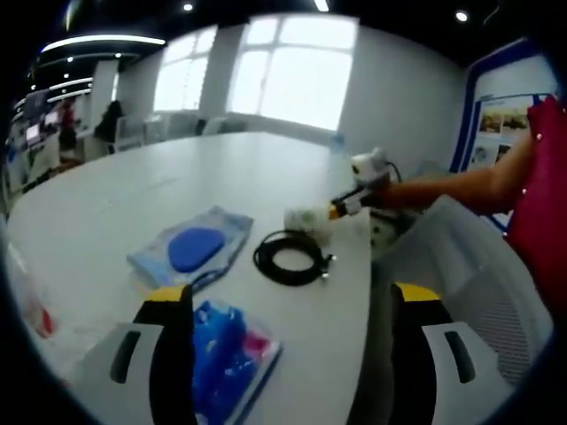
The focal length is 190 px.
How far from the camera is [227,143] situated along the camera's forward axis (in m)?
1.094

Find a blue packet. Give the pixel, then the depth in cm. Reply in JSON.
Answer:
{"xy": [226, 359], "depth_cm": 12.4}

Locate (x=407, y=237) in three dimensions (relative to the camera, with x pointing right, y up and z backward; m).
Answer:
(0.212, -0.055, -0.294)

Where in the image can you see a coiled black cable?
(291, 258)

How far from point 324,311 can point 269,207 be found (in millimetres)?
290

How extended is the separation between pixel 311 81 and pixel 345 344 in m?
2.599

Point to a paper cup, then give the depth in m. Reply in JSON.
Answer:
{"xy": [306, 219], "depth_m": 0.337}

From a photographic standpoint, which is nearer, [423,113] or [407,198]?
[407,198]

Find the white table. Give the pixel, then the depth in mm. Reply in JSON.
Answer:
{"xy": [133, 189], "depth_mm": 387}

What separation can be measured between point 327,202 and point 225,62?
3090 mm

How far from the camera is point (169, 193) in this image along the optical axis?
16.42 inches

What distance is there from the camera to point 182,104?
108.58 inches

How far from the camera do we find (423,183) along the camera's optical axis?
0.338 meters

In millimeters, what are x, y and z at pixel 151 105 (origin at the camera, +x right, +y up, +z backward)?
(-3320, 2420, -3030)

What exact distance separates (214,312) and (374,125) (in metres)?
2.384

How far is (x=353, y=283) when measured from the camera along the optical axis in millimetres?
280

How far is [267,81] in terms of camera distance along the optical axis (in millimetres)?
2201

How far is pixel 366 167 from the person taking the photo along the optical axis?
35.7 centimetres

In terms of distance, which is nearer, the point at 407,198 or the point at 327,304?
the point at 327,304

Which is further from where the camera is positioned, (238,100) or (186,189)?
(238,100)

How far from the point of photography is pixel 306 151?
1323mm
